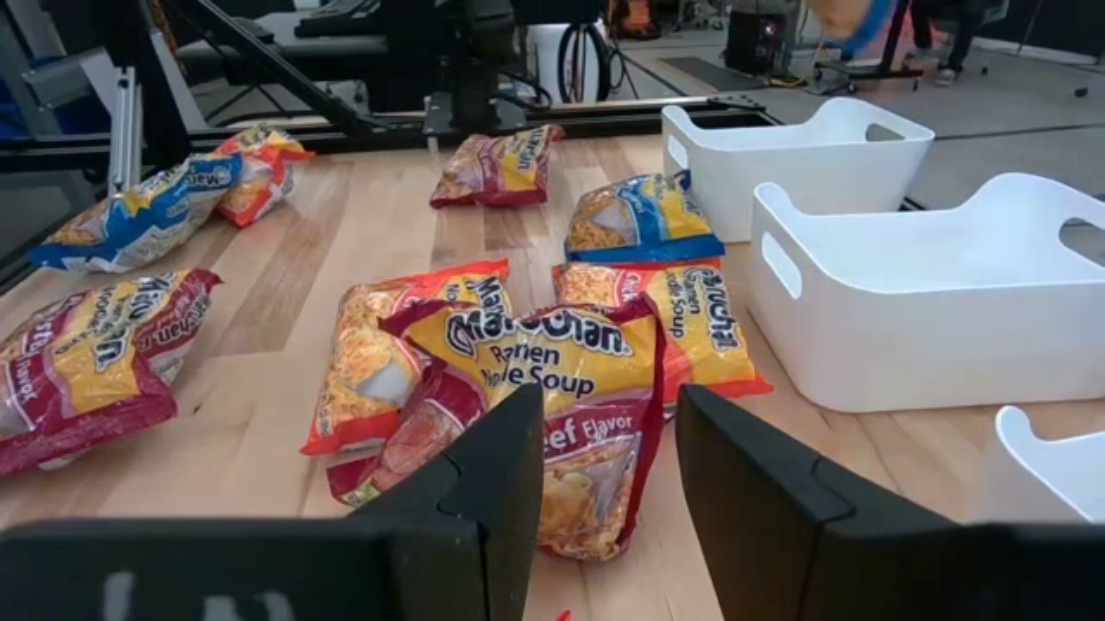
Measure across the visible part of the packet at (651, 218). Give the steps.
Physical size ≈ 9.7 cm
Edge pixels: (570, 225), (701, 214)
Size in pixels = √((701 - 570)² + (225 - 214)²) = 131 px
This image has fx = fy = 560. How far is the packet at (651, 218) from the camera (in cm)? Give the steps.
Distance from the camera = focal length × physical size / size in pixels = 560 × 9.7 / 131 = 41.5 cm
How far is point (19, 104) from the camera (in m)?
0.916
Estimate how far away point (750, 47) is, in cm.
409.1
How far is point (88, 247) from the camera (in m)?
0.439
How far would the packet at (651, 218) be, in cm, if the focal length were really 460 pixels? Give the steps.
Distance from the camera = focal length × physical size / size in pixels = 460 × 9.7 / 131 = 34.1 cm
